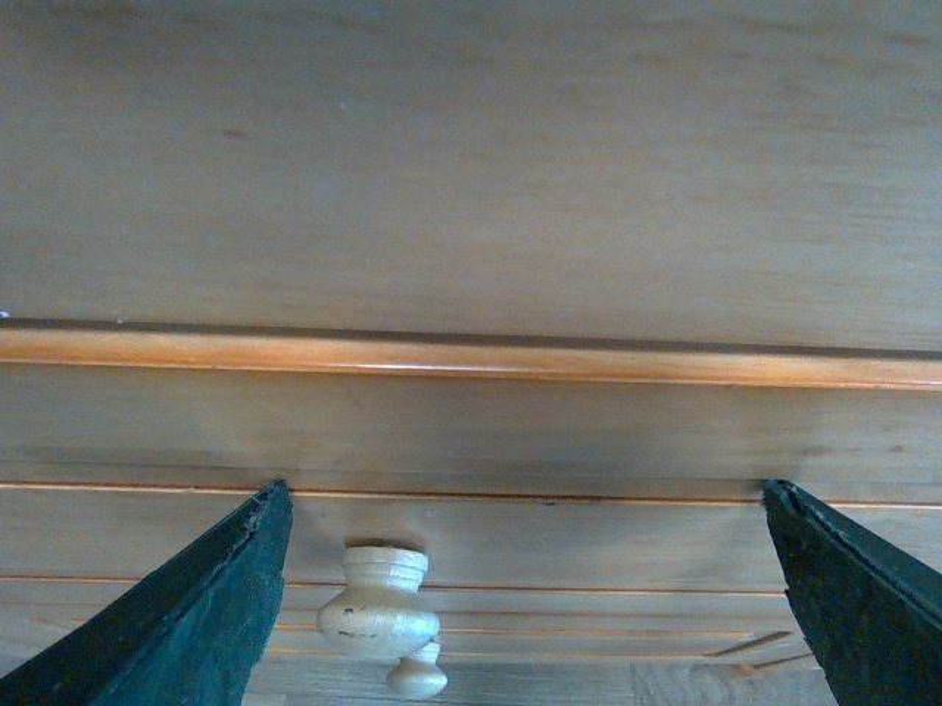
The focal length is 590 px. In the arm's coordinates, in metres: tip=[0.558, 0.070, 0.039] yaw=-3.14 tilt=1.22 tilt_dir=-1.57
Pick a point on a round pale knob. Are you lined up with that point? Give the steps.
Round pale knob: pixel (417, 677)
Where the gripper would land, going straight down: (518, 491)
Offset right in the picture ≈ -0.029 m
Offset up in the picture ≈ 0.006 m, after correcting for the viewing angle (in raw pixels, the point is below the landing spot)
Picture right, in the arm's axes = (cos(yaw), sin(yaw)) = (cos(-3.14), sin(-3.14)) = (-1.000, -0.002)
Picture up, in the arm's axes = (-sin(yaw), cos(yaw)) = (0.002, -1.000)
Move = offset right * picture right + offset up * picture up = -0.029 * (-1.000, -0.002) + 0.006 * (0.002, -1.000) = (0.029, -0.006) m
Goal = tip + move = (0.558, 0.070) + (0.029, -0.006) = (0.587, 0.064) m
Length of the move = sqrt(0.029^2 + (-0.006)^2) = 0.030 m
Lined up (within 0.02 m)? 0.030 >= 0.02, so no
